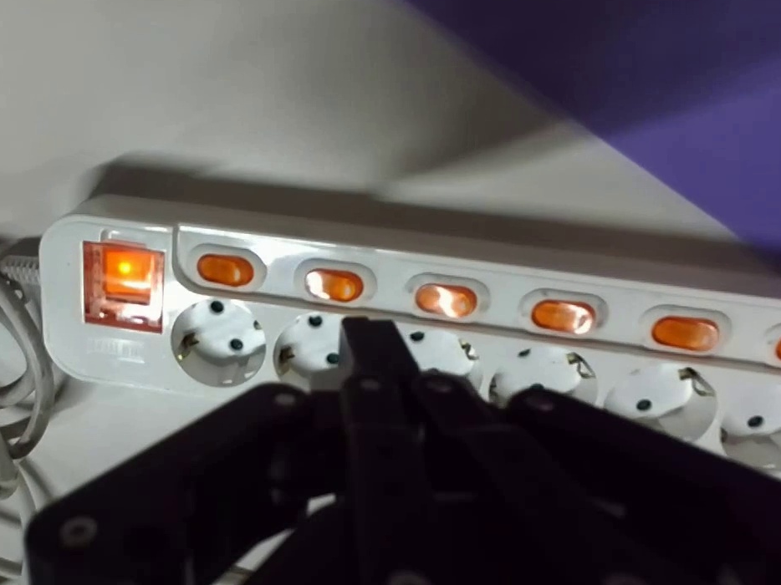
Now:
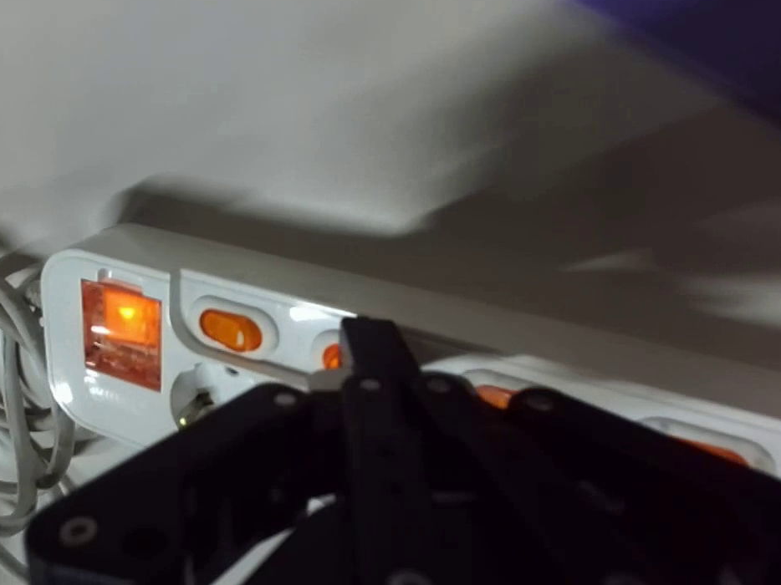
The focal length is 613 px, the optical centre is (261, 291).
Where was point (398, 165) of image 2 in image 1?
[346, 150]
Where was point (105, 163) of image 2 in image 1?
[83, 150]
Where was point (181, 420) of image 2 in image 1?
[179, 361]
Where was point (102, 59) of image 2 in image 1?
[85, 58]
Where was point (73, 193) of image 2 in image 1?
[46, 178]
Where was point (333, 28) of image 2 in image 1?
[298, 44]
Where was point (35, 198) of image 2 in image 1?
[3, 183]
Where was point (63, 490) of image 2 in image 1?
[21, 464]
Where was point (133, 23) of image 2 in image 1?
[118, 28]
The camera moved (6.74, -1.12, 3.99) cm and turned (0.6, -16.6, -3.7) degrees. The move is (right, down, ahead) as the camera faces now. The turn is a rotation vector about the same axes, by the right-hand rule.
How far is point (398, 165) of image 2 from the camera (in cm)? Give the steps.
Match in image 1: (346, 150)
Lens distortion: small
Without the rotation = (346, 150) rotated by (-0.6, 16.6, 3.7) degrees = (550, 157)
Shift in x = 550 - 398 = 152 px
Pixels from centre = 550 - 261 = 289 px
Depth = (focal length · move right - pixels from centre · move ahead) / shift = (613 · 6.74 - 289 · 3.99) / 152 = (4131.62 - 1153.11) / 152 = 2978.51 / 152 = 19.6 cm
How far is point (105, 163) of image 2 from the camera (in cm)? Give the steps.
Match in image 1: (83, 150)
Lens distortion: small
Without the rotation = (83, 150) rotated by (-0.6, 16.6, 3.7) degrees = (274, 157)
Shift in x = 274 - 105 = 169 px
Pixels from centre = 274 - 261 = 13 px
Depth = (focal length · move right - pixels from centre · move ahead) / shift = (613 · 6.74 - 13 · 3.99) / 169 = (4131.62 - 51.87) / 169 = 4079.75 / 169 = 24.1 cm
